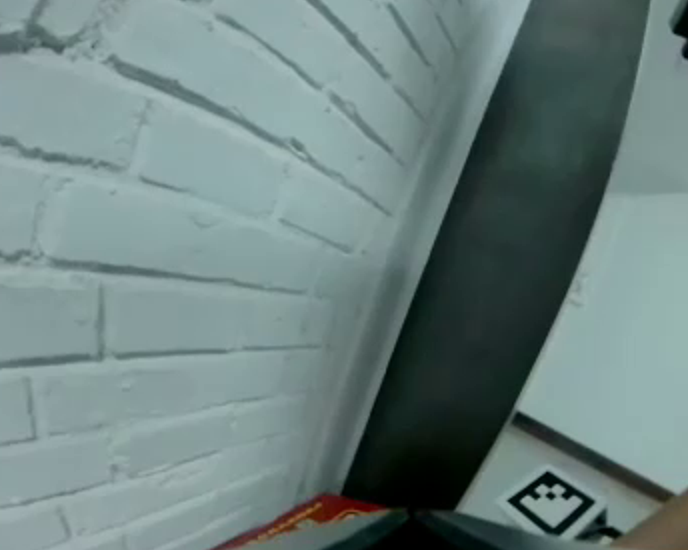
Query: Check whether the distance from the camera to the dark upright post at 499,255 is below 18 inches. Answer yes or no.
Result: Yes.
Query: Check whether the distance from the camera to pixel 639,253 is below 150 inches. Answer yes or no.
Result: Yes.
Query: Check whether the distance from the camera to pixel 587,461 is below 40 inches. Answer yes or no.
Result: No.
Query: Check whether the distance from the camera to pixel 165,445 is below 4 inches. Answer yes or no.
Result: No.
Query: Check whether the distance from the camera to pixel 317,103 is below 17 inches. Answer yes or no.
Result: Yes.
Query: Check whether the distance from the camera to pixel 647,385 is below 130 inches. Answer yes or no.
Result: Yes.
